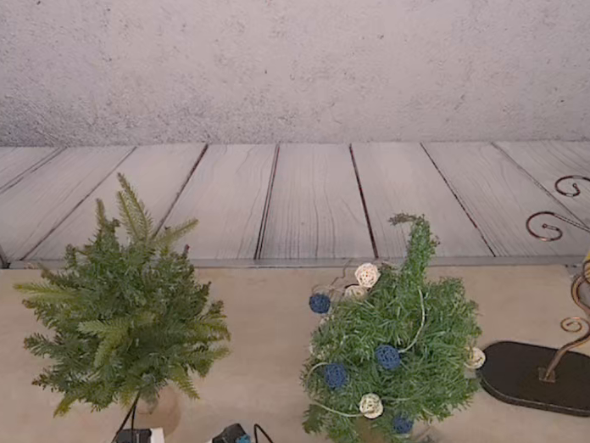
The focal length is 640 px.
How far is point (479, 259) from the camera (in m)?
1.268
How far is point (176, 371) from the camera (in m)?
0.816
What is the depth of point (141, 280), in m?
0.766
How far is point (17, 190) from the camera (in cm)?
115.1
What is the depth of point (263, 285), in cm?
121.5
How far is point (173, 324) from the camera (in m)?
0.815
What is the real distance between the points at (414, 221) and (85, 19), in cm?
58.5
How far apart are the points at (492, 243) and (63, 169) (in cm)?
81.8
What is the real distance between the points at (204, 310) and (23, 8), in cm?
50.0
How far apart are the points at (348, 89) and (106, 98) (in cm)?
38.5
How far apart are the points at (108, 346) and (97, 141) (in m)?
0.483
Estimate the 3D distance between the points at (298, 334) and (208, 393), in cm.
29.2
